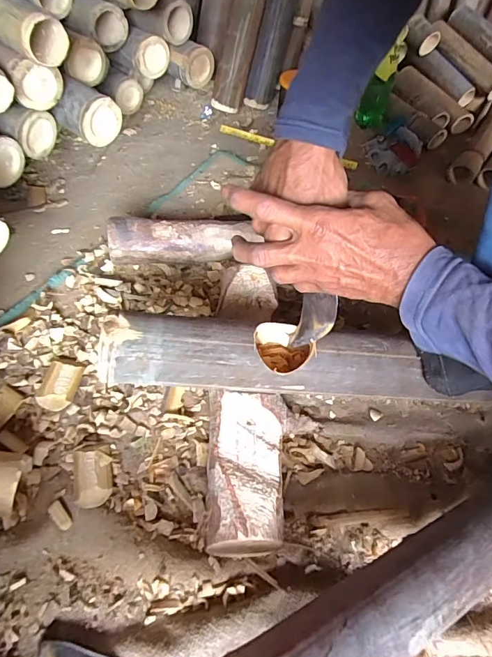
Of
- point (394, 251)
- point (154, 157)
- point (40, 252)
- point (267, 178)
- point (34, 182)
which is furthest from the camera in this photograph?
point (154, 157)

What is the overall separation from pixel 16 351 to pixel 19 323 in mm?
36

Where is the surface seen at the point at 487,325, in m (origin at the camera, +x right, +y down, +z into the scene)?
(0.165, -0.004, 0.277)

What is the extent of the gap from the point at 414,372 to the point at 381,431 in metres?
0.092

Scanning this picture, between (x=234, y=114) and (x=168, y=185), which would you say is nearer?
(x=168, y=185)

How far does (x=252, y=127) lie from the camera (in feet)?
2.647

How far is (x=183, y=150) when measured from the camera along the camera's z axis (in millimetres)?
752

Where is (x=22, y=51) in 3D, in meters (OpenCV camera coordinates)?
(-0.289, -0.358, 0.468)

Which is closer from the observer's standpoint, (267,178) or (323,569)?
(267,178)

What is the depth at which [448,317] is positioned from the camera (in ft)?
0.969

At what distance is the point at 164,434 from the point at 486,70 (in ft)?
3.227

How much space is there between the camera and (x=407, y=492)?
1.466ft

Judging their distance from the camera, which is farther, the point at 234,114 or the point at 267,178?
the point at 234,114

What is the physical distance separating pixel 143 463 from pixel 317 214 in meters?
0.316

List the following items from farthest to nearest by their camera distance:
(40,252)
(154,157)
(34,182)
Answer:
(154,157), (34,182), (40,252)

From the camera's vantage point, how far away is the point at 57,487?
41.3 centimetres

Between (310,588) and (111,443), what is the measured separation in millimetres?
238

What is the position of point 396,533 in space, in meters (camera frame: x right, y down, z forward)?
(0.150, 0.201, 0.428)

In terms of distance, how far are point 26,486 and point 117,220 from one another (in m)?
0.328

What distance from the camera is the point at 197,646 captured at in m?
0.362

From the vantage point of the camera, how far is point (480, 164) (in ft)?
2.451

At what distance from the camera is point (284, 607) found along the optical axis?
0.379 m

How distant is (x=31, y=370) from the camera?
0.482 m
